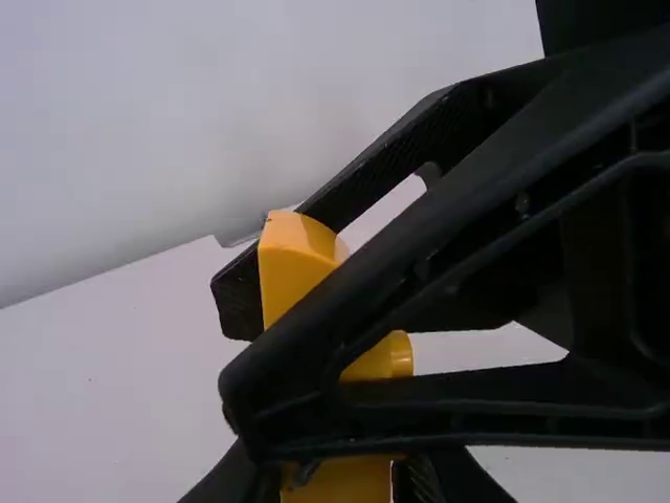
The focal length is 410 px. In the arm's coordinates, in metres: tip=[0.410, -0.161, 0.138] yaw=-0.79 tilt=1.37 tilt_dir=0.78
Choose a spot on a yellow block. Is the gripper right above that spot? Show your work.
Yellow block: at (300, 250)
Going straight down, the gripper lands at: (346, 403)
Offset right in the image ≈ -0.006 m
Offset up in the image ≈ -0.004 m
Image right, in the arm's axes = (cos(yaw), sin(yaw)) = (cos(-0.79), sin(-0.79)) = (0.704, -0.710)
Image up, in the arm's axes = (-sin(yaw), cos(yaw)) = (0.710, 0.704)
Move = offset right × image right + offset up × image up = -0.006 × (0.704, -0.710) + (-0.004) × (0.710, 0.704) = (-0.007, 0.001) m
New position = tip + move = (0.410, -0.161) + (-0.007, 0.001) = (0.403, -0.160) m
Distance to move = √((-0.007)² + 0.001²) = 0.007 m
Lined up (within 0.02 m)? 0.007 < 0.02, so yes
